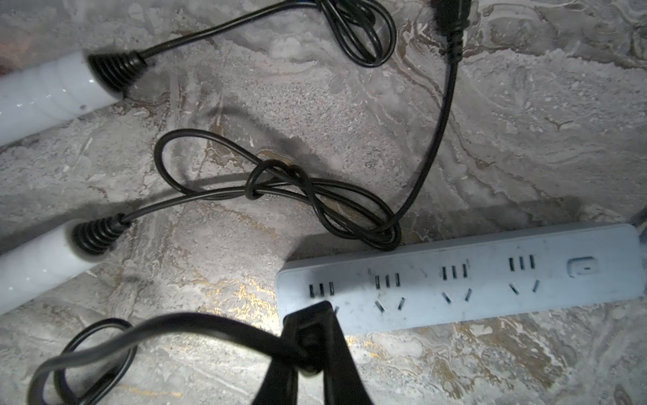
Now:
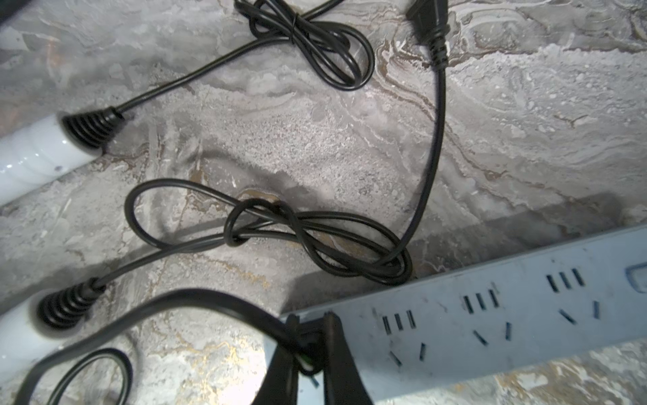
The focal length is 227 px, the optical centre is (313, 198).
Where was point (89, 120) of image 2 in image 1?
[115, 62]
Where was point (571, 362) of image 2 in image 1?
[513, 319]
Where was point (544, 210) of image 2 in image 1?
[518, 200]
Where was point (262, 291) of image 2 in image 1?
[271, 241]
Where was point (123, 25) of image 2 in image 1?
out of view
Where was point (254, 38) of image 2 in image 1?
[282, 1]
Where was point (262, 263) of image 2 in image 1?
[273, 217]
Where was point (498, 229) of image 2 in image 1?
[478, 211]
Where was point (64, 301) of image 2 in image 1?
[96, 230]
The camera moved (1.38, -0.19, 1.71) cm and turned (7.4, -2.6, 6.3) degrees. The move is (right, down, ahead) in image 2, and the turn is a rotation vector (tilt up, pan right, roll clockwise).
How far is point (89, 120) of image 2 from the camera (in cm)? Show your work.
Same point in image 1: (115, 62)
Lens distortion: small, but non-square pixels can throw off triangulation
Estimated depth: about 15.5 cm
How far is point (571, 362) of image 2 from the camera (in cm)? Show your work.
Same point in image 1: (513, 319)
Lens distortion: small, but non-square pixels can throw off triangulation
Estimated depth: about 12.9 cm
